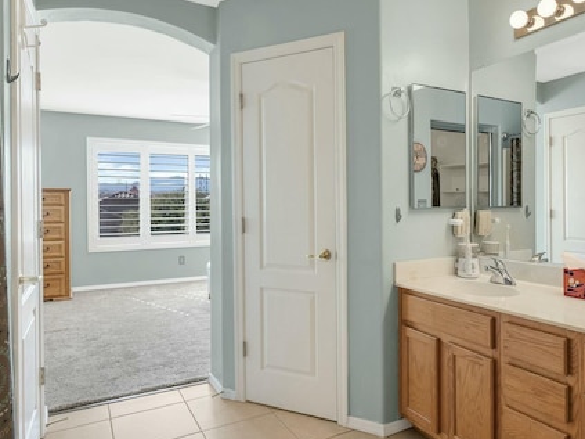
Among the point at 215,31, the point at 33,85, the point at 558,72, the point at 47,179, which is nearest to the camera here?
the point at 558,72

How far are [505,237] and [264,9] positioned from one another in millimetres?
2036

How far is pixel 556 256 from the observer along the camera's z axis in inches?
81.0

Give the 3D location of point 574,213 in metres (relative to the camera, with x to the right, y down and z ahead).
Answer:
(1.43, -0.03, 1.98)

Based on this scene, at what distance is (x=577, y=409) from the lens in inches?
55.4

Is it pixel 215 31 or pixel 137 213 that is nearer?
pixel 215 31

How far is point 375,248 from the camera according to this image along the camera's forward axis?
2294mm

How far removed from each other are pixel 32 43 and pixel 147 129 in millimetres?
4690

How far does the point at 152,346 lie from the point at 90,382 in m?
0.75

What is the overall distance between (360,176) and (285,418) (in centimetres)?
151

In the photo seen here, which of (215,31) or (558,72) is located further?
(215,31)

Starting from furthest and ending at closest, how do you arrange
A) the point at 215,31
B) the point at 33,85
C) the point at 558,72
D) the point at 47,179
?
the point at 47,179 > the point at 215,31 > the point at 33,85 > the point at 558,72

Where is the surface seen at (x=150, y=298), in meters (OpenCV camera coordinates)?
(-1.88, 1.05, 5.85)

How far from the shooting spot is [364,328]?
7.75 feet

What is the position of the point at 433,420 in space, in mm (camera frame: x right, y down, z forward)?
(718, 1011, 2081)

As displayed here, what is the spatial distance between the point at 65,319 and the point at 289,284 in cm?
348

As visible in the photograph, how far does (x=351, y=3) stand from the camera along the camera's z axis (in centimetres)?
230

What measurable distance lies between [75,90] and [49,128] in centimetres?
142

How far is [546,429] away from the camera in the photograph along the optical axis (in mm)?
1510

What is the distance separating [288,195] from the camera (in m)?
2.57

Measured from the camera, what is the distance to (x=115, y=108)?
6117mm

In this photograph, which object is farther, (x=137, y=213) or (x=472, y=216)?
(x=137, y=213)

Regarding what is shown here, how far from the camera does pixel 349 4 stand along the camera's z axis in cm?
231
